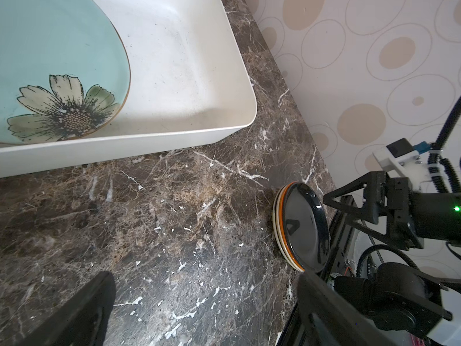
The sideways and vertical offset from the gripper's axis to the teal flower-painted plate @ (31, 69) is 16.9 cm to the left and 8.6 cm up.
